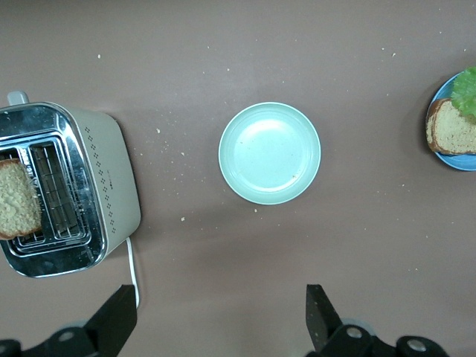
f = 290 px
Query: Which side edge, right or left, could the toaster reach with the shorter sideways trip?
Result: left
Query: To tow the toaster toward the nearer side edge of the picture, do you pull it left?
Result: yes
